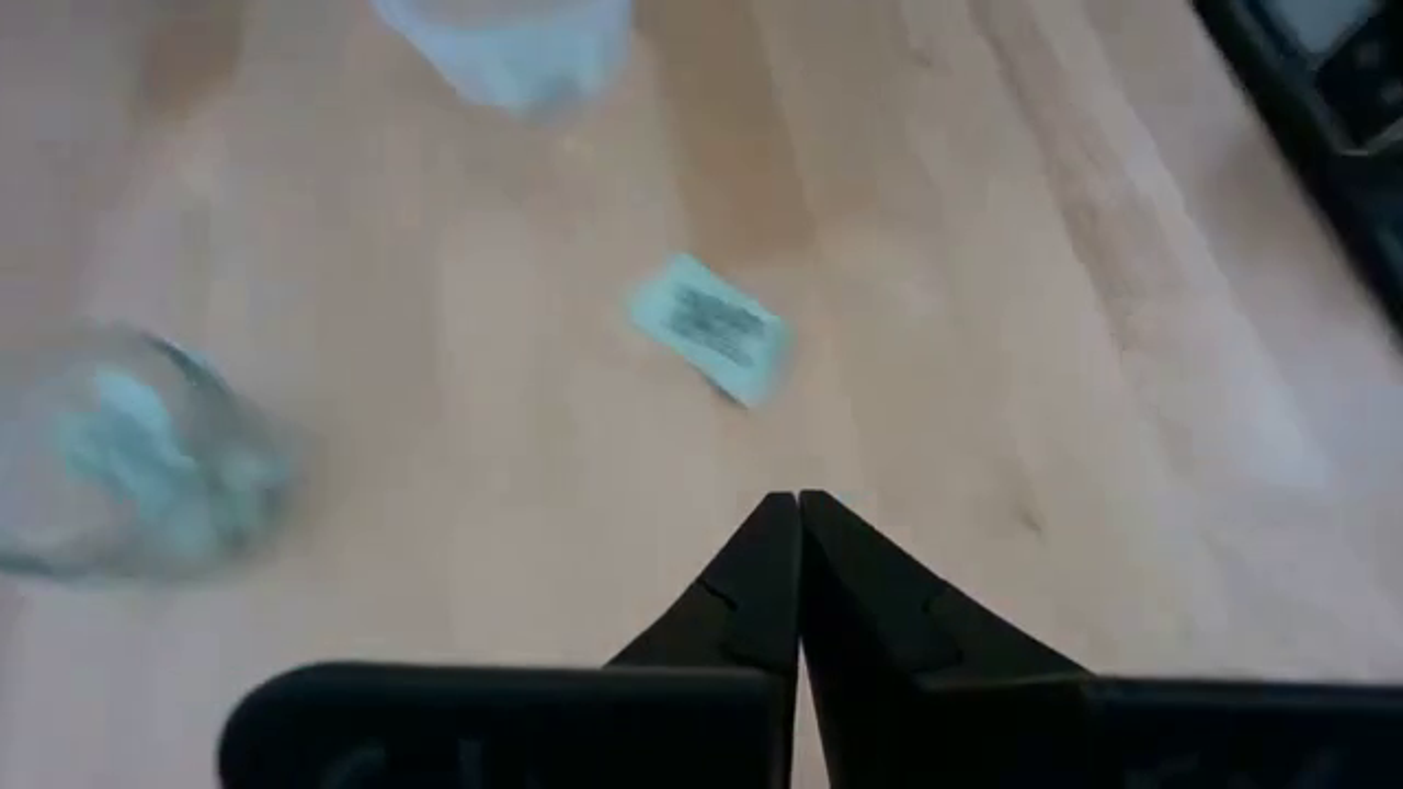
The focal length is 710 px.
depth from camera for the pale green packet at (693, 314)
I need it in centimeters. That's 26.0 centimeters.
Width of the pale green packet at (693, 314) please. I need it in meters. 0.033 meters wide.
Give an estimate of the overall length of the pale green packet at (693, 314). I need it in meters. It's about 0.061 meters long.
